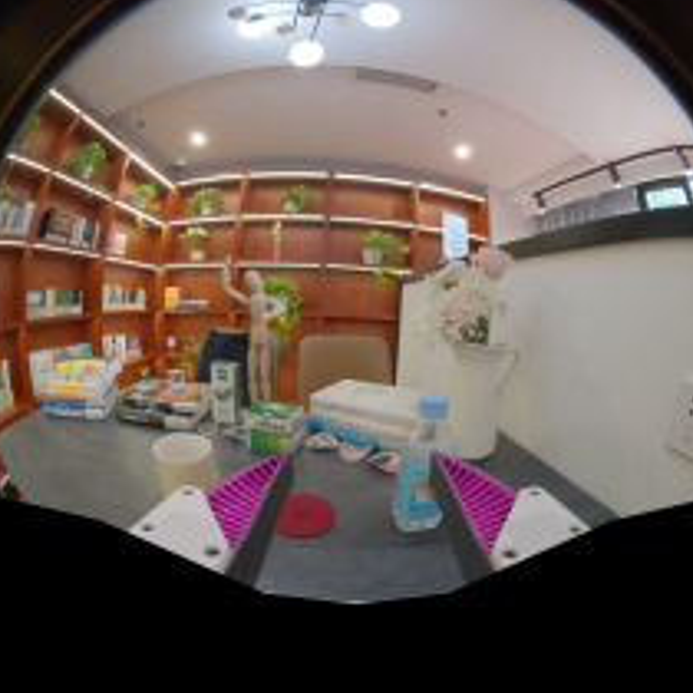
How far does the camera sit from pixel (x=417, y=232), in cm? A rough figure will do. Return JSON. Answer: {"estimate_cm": 236}
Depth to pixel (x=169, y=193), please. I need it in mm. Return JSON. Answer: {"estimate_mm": 2083}
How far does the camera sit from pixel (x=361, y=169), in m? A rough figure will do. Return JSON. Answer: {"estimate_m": 2.20}
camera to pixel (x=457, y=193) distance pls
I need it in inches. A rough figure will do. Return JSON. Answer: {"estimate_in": 91}
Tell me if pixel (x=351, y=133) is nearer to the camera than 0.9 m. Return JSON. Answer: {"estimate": false}
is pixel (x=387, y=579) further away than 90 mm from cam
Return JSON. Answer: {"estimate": true}
